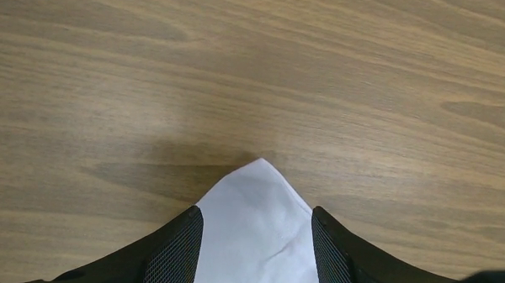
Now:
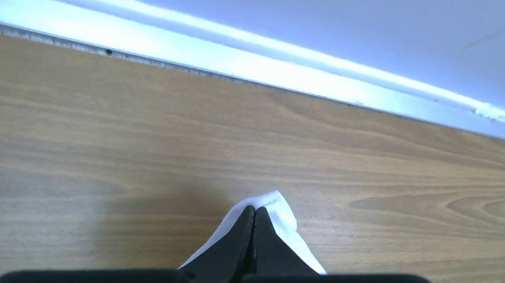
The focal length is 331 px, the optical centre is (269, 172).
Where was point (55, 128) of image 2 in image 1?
out of view
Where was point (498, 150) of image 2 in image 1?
out of view
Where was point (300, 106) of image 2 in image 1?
out of view
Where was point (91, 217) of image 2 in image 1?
[150, 62]
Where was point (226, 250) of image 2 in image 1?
on the gripper
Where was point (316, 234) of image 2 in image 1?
[394, 132]
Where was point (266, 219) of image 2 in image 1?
on the gripper
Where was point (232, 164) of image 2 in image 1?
[310, 28]
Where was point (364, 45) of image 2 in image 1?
out of view
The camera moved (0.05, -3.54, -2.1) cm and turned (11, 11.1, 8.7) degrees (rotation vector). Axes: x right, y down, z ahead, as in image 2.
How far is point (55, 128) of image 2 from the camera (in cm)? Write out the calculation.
Match in image 1: out of view, so can't triangulate
Depth by eye: about 16.6 cm
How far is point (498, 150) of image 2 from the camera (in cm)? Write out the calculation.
Match in image 1: out of view, so can't triangulate
Depth by eye: about 30.1 cm
